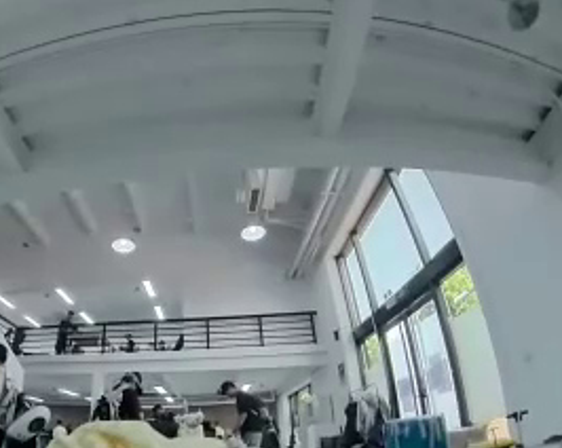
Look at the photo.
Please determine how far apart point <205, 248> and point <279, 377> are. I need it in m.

3.634m

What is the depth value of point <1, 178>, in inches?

63.2in

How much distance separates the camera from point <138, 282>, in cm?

681.3cm

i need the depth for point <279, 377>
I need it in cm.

734.1cm

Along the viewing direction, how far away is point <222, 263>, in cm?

769.0cm

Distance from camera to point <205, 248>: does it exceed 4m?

yes

